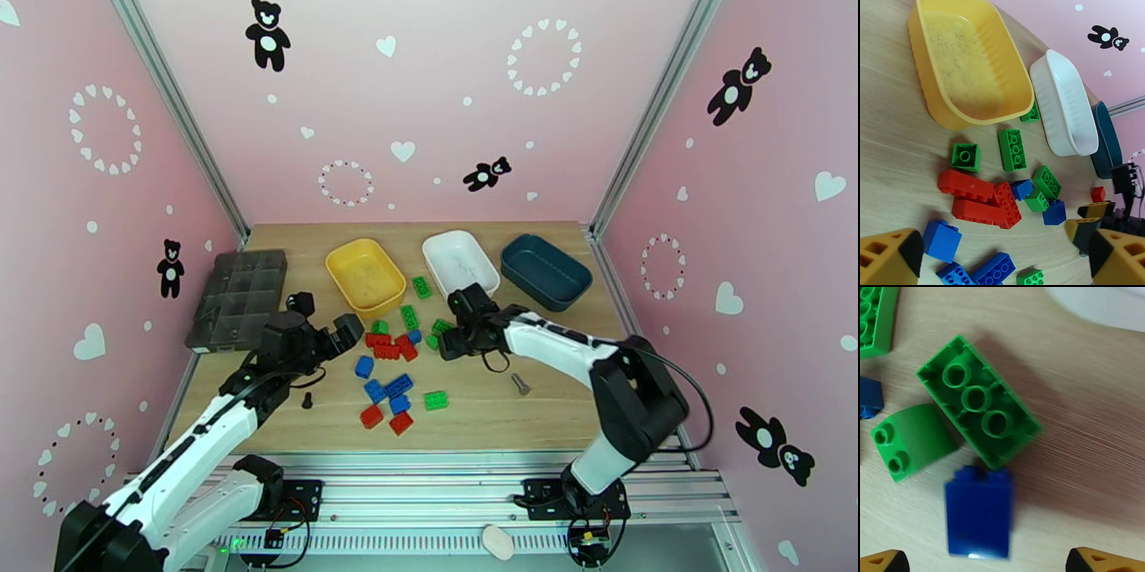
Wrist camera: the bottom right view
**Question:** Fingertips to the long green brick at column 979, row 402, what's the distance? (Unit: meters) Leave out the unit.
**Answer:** 0.075

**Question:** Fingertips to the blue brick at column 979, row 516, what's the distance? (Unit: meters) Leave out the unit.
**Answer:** 0.024

